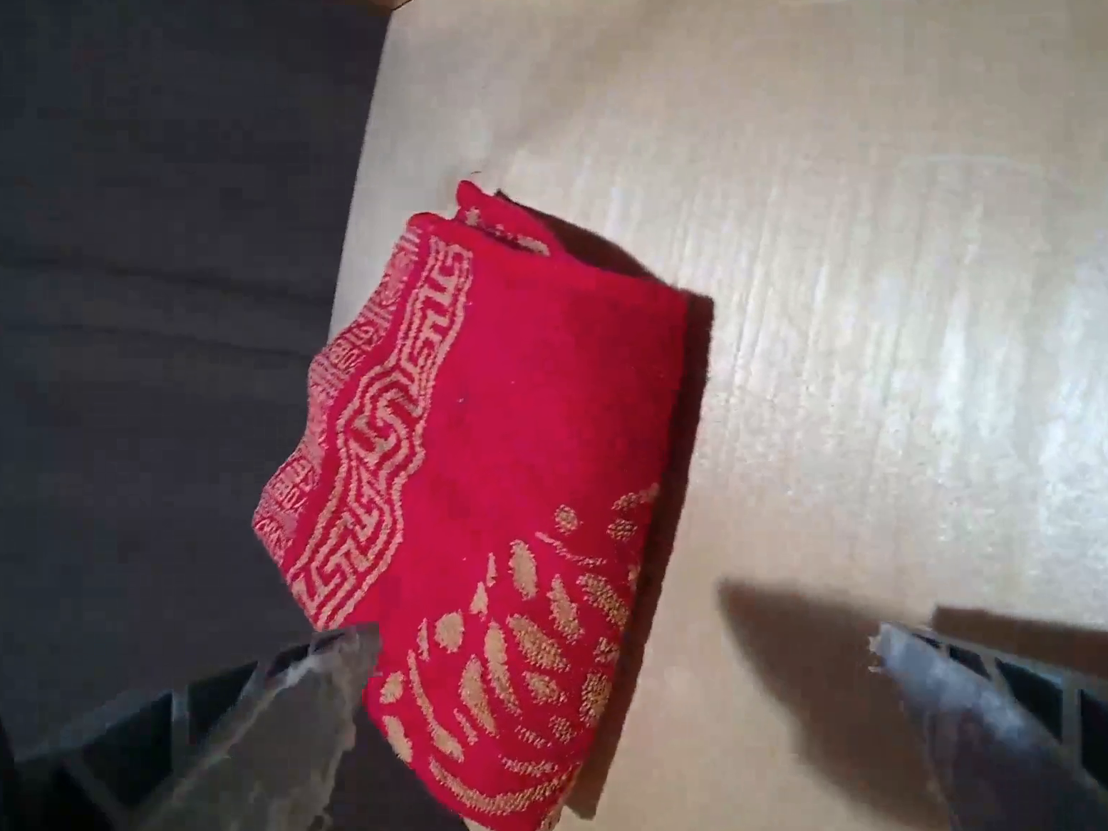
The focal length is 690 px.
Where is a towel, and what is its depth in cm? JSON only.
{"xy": [492, 495], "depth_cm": 20.0}
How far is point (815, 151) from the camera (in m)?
0.163
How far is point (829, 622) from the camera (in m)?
0.156
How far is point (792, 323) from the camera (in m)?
0.167
